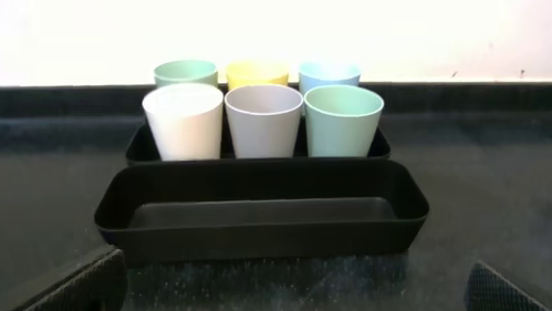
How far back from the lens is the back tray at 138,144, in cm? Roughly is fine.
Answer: About 41 cm
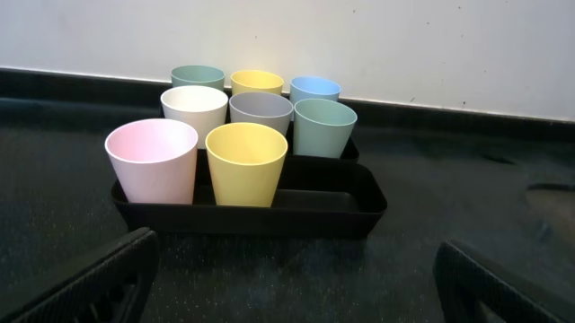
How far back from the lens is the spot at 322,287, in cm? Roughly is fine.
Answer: About 26 cm
